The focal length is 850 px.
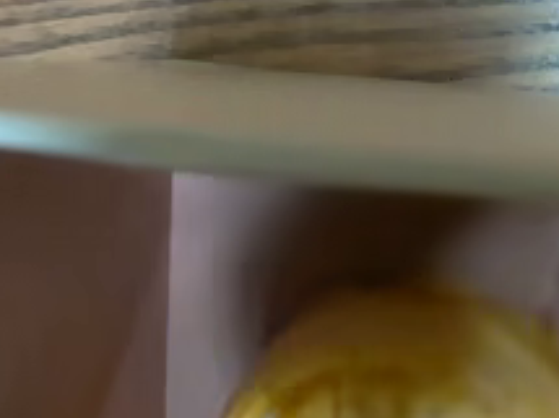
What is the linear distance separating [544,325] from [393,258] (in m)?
0.03

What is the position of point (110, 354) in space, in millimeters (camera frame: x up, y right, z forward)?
(-19, -22, 114)

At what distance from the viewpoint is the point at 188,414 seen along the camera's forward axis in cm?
13.9

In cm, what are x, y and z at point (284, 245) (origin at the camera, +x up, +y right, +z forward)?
(-0.6, 0.1, 13.2)

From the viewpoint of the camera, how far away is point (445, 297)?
4.92 inches

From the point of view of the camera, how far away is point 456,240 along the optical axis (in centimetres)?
12.6

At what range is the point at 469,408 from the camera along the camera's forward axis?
0.10m

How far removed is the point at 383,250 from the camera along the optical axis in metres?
0.13

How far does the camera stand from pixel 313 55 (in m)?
0.13

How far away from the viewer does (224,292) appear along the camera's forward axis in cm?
13.4

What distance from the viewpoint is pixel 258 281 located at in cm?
13.3

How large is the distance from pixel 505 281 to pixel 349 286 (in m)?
0.02

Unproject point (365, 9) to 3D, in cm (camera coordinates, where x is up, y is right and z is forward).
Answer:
(3.0, 1.3, 12.6)

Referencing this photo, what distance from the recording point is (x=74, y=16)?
0.14 m

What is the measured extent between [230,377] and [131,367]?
0.79 inches
